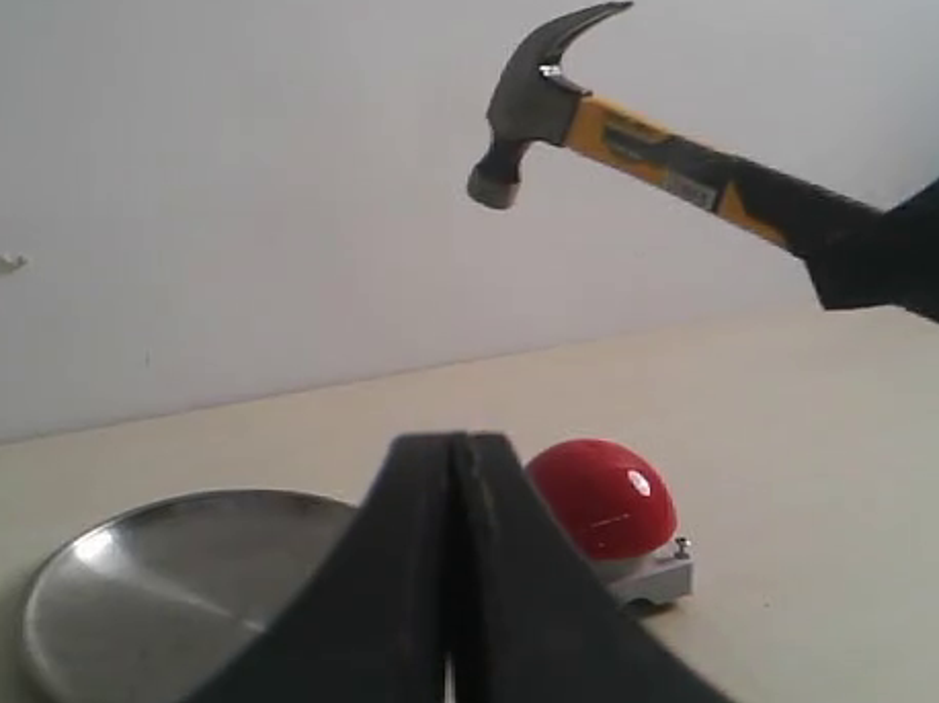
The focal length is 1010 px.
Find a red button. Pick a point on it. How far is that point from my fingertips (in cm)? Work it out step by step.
Where the fingertips would meet: pixel (461, 506), depth ≈ 12.0 cm
Red button: pixel (603, 492), depth ≈ 52.7 cm
Ahead = object depth − fingertip depth = 52.7 − 12.0 = 40.7 cm
Right of the fingertips ≈ 8.0 cm
Down from the fingertips ≈ 10.1 cm
Distance = √(ahead² + right² + down²) = √(40.7² + 8.0² + 10.1²) = 42.7 cm
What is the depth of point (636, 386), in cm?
85.3
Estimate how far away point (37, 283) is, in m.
0.669
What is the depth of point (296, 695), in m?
0.067
